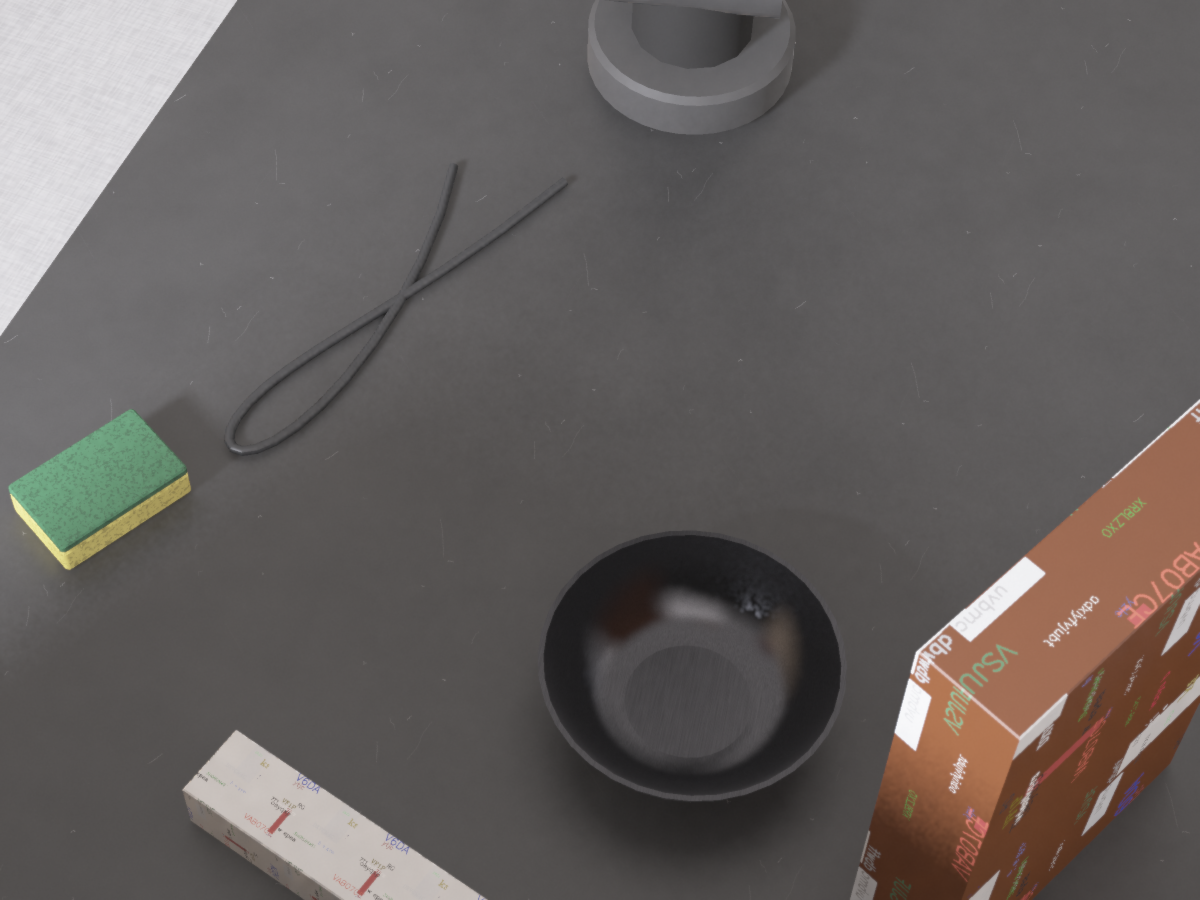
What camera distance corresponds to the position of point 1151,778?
49.58 inches

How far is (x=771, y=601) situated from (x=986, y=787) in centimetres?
30.9

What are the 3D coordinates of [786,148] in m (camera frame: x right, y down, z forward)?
(0.120, -0.194, 1.519)

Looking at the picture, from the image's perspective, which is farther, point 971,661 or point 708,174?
point 708,174

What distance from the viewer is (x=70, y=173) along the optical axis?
8.495 feet

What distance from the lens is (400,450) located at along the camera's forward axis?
4.523 ft

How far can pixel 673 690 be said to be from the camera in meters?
1.288

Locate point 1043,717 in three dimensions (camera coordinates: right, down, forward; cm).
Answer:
(18.0, 10.9, 95.9)

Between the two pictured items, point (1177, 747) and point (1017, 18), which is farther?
point (1017, 18)

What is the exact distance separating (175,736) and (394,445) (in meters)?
0.220

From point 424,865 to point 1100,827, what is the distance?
35.5 centimetres

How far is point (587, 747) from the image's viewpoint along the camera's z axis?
1.238 m

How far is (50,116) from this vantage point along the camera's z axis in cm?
263.6

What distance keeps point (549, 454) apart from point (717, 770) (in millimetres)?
227

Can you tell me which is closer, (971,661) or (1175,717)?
(971,661)

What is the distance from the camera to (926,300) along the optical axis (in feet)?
4.760

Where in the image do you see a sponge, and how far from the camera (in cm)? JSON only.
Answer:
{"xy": [100, 488], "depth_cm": 132.9}

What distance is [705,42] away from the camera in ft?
4.891
